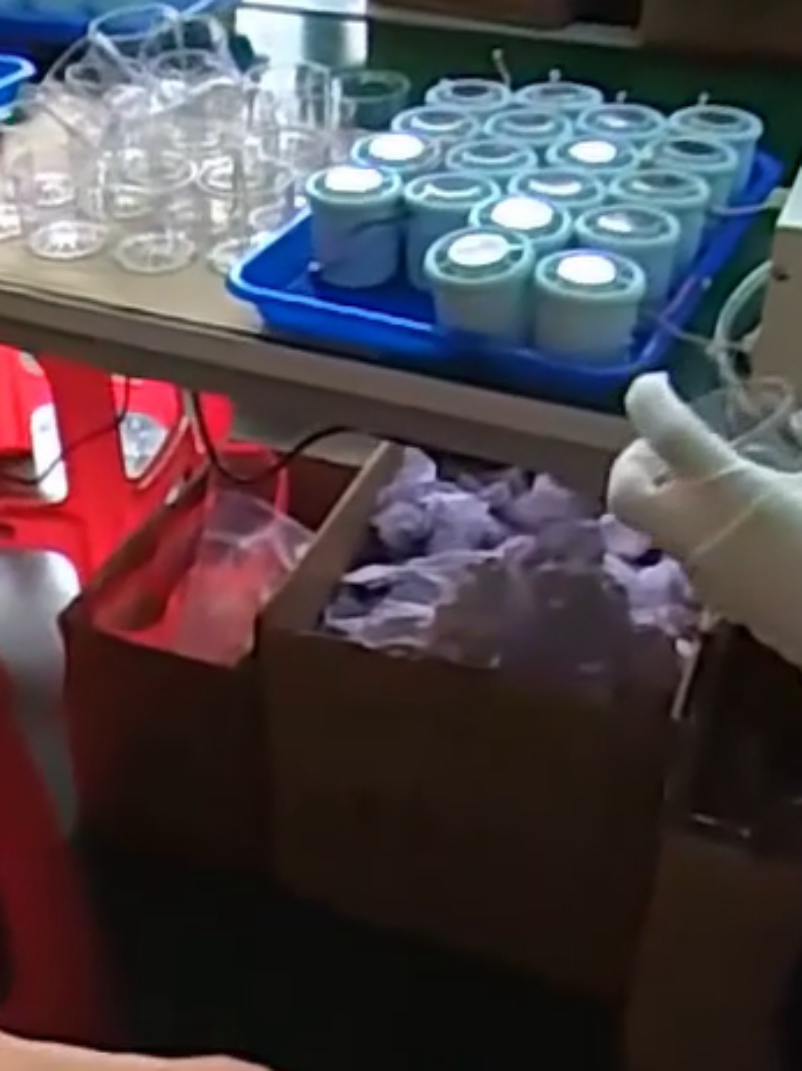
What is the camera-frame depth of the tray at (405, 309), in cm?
87.1
